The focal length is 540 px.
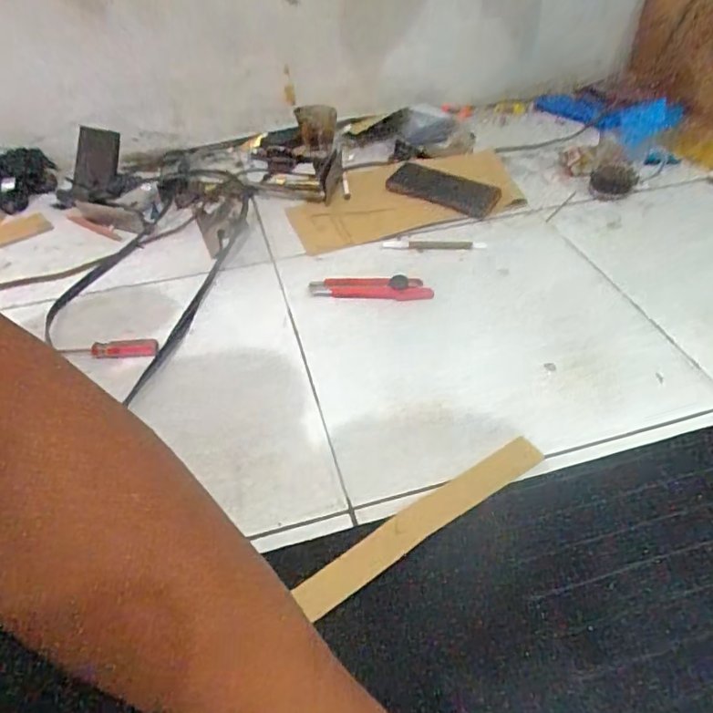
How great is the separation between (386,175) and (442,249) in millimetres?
221

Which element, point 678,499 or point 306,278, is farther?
point 306,278

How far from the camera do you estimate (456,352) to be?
0.597 meters

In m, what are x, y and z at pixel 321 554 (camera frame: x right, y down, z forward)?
(-0.028, 0.161, 0.440)

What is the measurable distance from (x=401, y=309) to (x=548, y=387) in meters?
0.196

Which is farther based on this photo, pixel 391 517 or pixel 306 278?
pixel 306 278

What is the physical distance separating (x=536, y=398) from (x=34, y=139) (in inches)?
35.37

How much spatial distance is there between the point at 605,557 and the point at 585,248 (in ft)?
1.464

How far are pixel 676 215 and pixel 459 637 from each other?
0.666 m

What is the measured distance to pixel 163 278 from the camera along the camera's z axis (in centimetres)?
72.7

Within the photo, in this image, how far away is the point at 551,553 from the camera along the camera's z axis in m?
0.439

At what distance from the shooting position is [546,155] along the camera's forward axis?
2.975 ft

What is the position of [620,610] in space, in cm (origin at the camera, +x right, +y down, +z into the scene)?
(20.0, 19.2, 41.1)

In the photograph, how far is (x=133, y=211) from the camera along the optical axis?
814mm

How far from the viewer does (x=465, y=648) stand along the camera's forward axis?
0.396 meters

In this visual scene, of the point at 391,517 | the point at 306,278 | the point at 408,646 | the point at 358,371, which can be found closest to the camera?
the point at 408,646

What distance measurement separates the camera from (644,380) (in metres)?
0.566

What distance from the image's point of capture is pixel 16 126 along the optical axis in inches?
35.17

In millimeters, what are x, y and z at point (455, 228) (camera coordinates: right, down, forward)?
(140, -181, 769)

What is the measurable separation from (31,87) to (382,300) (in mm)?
678

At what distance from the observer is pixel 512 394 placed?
56.5 centimetres

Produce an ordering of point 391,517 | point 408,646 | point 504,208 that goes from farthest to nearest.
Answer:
point 504,208, point 391,517, point 408,646

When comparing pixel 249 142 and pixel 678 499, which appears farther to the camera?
pixel 249 142
